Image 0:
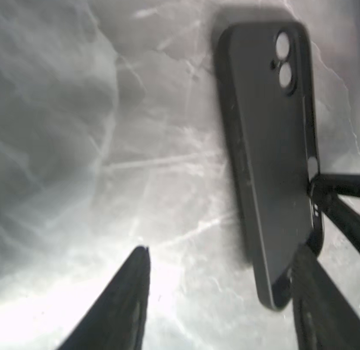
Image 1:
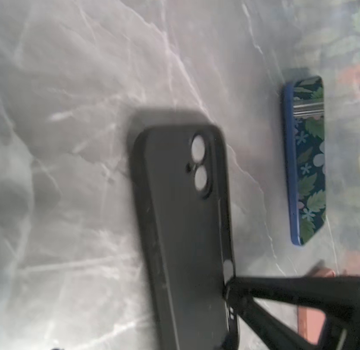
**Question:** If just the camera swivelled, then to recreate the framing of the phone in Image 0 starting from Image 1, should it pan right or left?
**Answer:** left

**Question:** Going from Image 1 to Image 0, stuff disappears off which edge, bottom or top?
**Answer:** top

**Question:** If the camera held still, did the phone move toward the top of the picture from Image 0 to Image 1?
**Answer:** no

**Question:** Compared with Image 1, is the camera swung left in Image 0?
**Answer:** yes

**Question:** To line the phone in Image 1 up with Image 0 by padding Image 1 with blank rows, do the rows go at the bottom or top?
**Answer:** bottom

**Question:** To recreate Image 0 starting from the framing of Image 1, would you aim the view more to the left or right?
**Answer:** left

